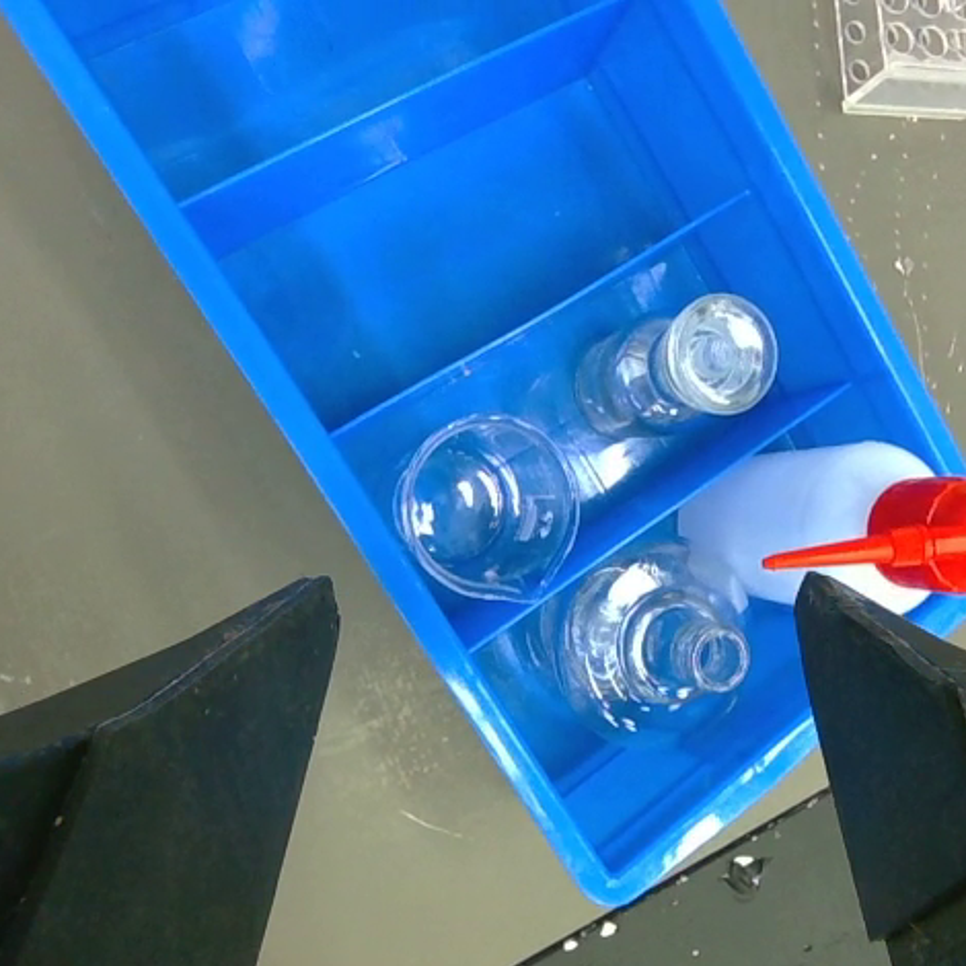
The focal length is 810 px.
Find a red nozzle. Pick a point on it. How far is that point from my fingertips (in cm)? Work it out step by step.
Where the fingertips would meet: at (562, 598), depth: about 14.9 cm
Red nozzle: at (942, 535), depth: about 21.3 cm
Forward = object depth - fingertip depth = 21.3 - 14.9 = 6.4 cm
Right of the fingertips: about 10.2 cm
Down from the fingertips: about -0.8 cm
Distance = sqrt(forward^2 + right^2 + down^2) = sqrt(6.4^2 + 10.2^2 + (-0.8)^2) = 12.1 cm
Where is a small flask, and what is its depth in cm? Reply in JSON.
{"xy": [703, 360], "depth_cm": 25.3}
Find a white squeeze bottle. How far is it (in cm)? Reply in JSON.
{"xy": [864, 514], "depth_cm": 24.3}
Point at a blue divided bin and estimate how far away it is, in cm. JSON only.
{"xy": [407, 200], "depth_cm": 31.8}
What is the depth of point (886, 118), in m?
0.392
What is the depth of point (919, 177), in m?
0.397
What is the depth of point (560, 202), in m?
0.337
